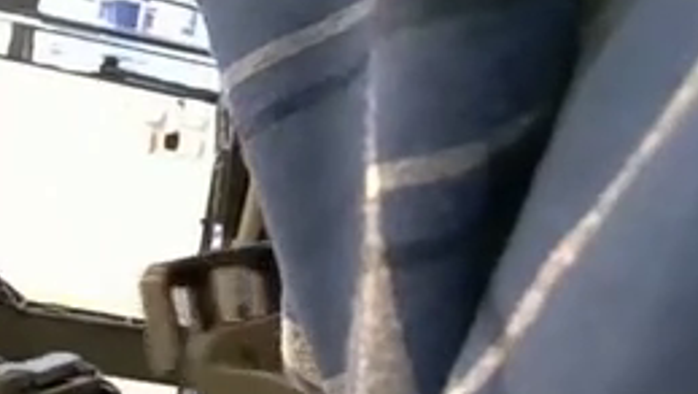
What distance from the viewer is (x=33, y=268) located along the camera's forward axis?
301.2 centimetres

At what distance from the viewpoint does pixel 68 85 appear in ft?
10.351

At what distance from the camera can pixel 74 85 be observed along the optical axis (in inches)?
124.33

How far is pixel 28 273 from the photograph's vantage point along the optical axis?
3006 millimetres

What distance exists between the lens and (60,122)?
3121 mm

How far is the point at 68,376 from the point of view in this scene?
37.5 cm

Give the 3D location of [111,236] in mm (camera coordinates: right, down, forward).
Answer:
(-846, 142, 3096)

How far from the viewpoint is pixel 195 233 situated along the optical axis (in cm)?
317.6

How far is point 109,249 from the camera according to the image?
3086 mm

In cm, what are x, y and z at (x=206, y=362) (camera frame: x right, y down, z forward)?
(-4.2, 4.9, 25.3)

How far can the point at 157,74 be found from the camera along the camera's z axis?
3.388 meters
